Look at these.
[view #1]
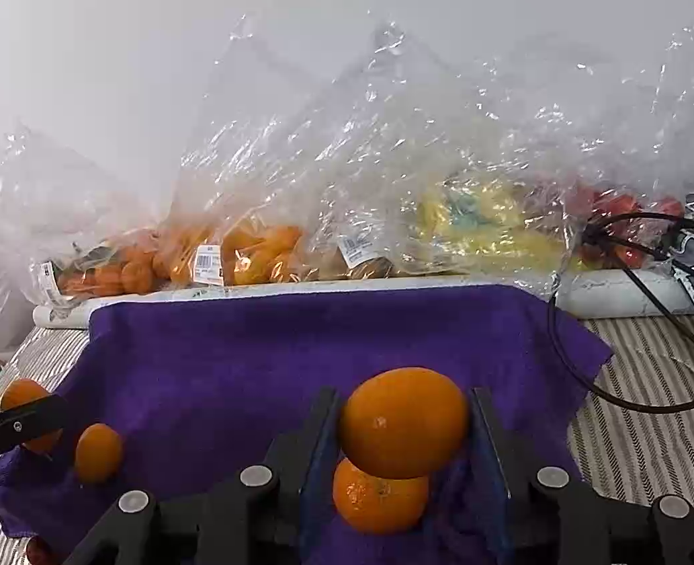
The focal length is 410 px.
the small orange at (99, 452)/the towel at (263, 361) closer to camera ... The small orange
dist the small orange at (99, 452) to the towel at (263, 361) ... 13.4 cm
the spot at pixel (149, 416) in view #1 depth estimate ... 26.5 cm
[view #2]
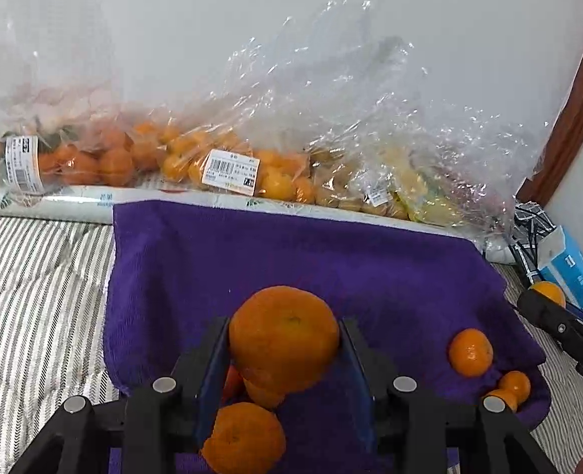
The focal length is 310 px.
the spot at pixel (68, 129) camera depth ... 24.2 cm
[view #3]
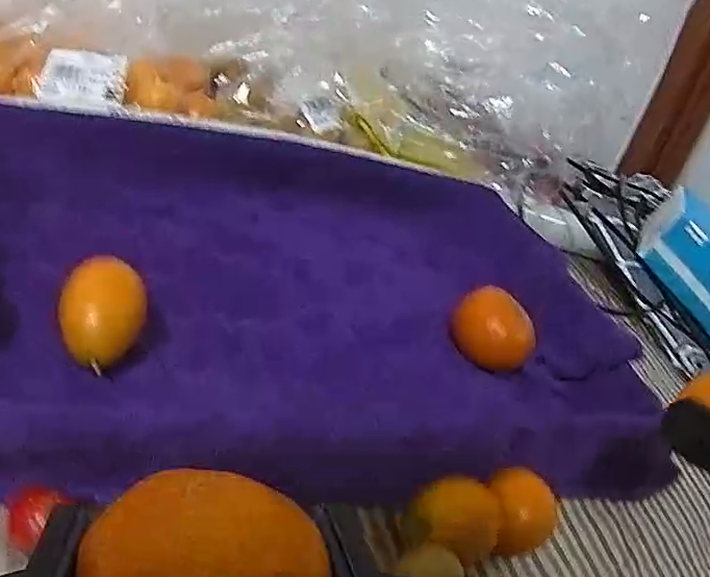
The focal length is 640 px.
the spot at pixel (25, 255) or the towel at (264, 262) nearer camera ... The spot at pixel (25, 255)
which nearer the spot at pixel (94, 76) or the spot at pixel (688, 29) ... The spot at pixel (94, 76)
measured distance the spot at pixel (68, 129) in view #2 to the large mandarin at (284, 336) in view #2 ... 30.4 cm
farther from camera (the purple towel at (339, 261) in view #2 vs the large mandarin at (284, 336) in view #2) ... The purple towel
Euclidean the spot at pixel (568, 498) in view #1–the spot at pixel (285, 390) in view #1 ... 21.5 cm
